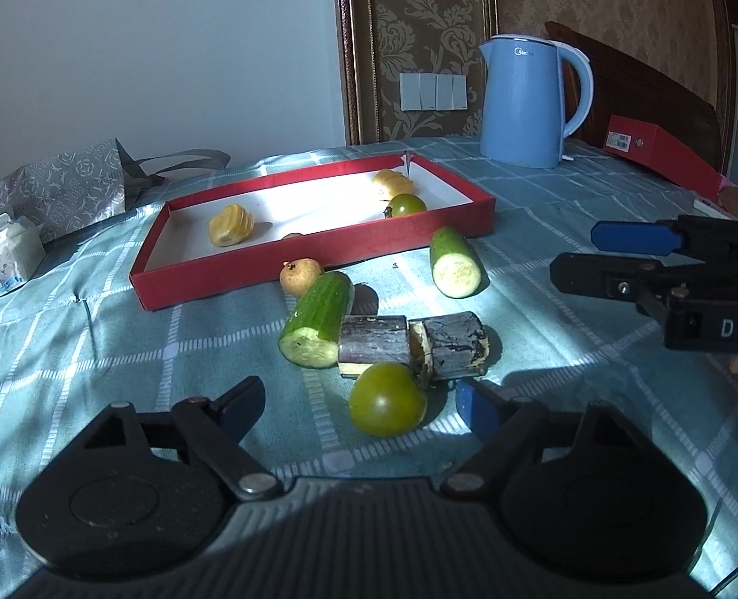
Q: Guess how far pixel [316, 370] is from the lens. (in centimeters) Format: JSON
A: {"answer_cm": 19.3}
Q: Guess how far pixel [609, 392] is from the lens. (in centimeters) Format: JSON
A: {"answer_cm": 16.2}
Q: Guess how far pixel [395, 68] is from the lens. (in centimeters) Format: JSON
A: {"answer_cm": 64.4}
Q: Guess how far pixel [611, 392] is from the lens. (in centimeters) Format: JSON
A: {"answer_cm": 16.2}
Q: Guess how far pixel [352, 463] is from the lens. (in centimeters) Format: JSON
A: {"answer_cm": 14.4}
